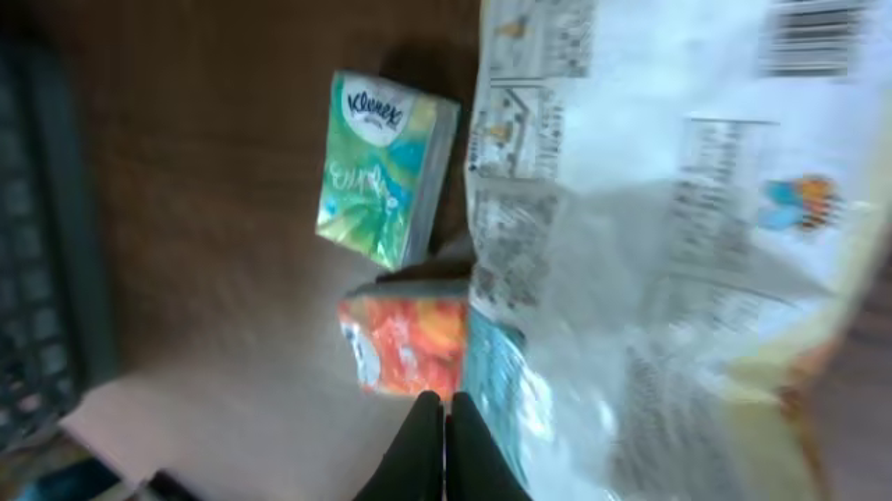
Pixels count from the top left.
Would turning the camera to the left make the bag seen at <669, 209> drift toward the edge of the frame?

Yes.

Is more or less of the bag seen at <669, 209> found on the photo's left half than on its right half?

Less.

